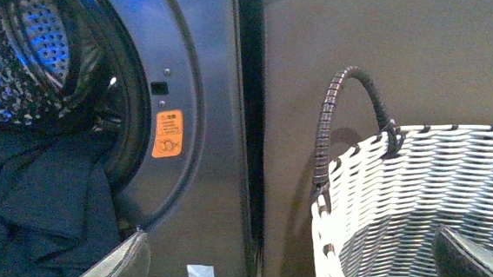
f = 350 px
| the clothes at (45, 216) offset from fingertips along pointing direction (metres) | 0.27 |
| left or right from the jaws to the clothes at (45, 216) | left |
| required lateral move for the dark handle at (350, 112) | right |
| fingertip plane to the dark handle at (350, 112) (metres) | 0.31 |
| the machine at (211, 77) L/R of the gripper | left |
| the grey-and-white woven basket at (394, 207) left or right of hand | right |
